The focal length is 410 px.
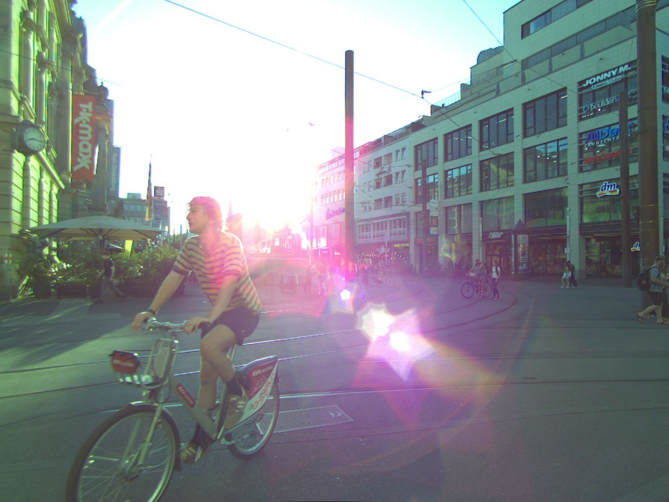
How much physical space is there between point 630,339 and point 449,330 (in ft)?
10.5

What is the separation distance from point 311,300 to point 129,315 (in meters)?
6.25

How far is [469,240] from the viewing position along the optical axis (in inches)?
2067

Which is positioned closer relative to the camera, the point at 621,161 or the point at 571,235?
the point at 621,161

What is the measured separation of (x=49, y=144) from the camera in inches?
908

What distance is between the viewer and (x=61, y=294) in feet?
47.6

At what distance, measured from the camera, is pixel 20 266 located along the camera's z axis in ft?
47.6

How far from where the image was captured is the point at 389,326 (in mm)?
9215

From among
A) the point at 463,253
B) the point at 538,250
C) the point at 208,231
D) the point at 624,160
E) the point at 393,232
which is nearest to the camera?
the point at 208,231

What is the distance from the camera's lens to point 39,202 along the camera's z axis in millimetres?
21117

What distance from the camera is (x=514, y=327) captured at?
9.06 metres

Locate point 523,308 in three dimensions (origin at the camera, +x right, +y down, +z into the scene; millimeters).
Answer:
(5704, 1660, 12500)

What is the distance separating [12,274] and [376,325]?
13.2 m

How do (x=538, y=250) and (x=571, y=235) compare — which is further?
(x=538, y=250)

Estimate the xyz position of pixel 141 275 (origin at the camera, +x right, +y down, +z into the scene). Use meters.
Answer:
(-7.65, 0.94, 16.24)

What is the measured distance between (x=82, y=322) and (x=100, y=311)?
1.94m

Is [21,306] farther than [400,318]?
Yes

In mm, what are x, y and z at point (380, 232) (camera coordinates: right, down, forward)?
(6975, -2715, 62229)

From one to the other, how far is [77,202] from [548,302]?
30.9 meters

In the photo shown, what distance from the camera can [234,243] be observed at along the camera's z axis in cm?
276

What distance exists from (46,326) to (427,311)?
379 inches

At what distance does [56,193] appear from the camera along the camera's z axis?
2685 centimetres

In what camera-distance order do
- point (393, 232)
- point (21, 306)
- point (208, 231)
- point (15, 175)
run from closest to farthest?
point (208, 231) → point (21, 306) → point (15, 175) → point (393, 232)
